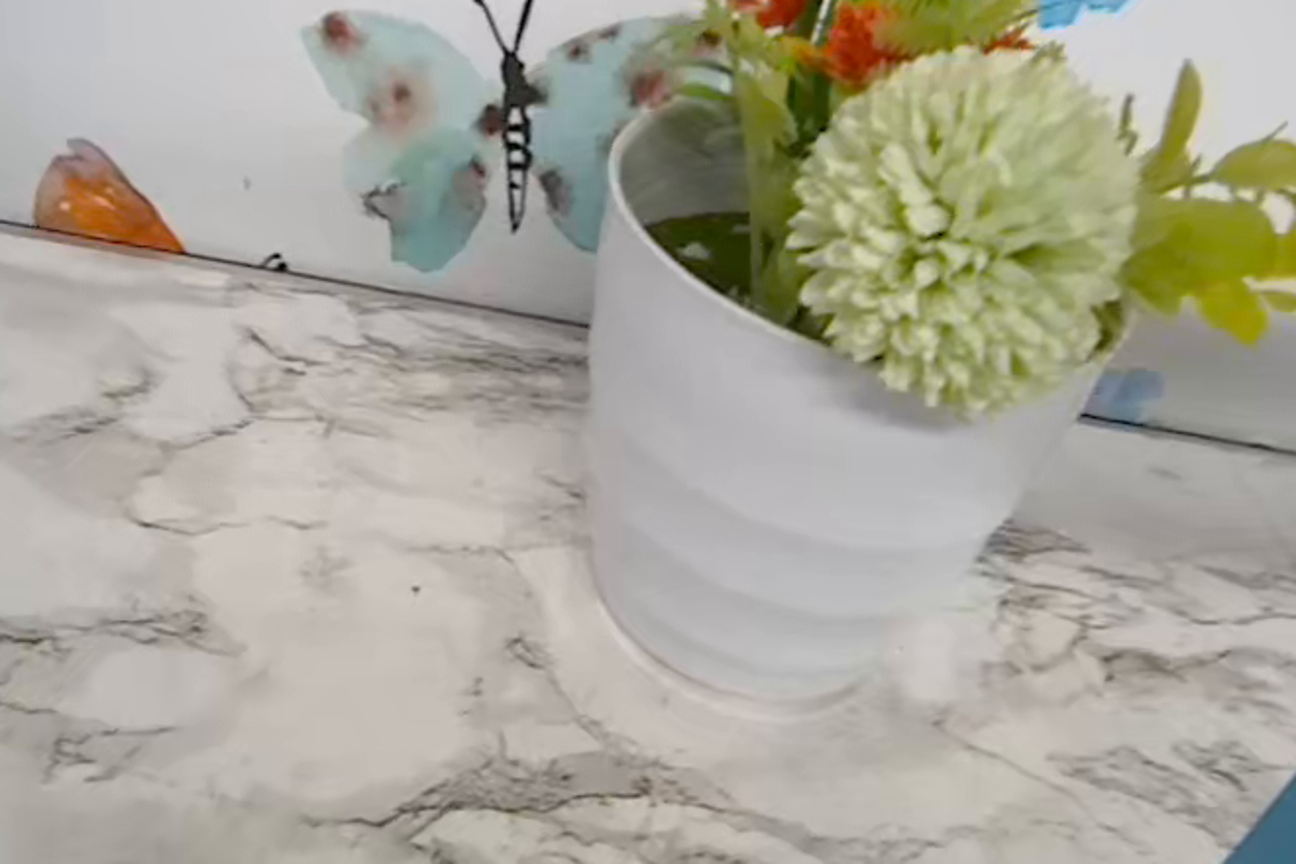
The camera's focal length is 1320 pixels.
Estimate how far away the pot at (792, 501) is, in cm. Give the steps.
Real size ≈ 10.5 cm
Opposite edges: (593, 316), (963, 573)
Size in the image = √((963 − 593)² + (573 − 316)²) = 450 px
Distance from the camera = focal length × real size / size in the image = 1320 × 10.5 / 450 = 30.8 cm
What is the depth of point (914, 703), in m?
0.369
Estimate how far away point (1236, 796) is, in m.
0.365
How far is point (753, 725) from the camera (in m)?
0.351
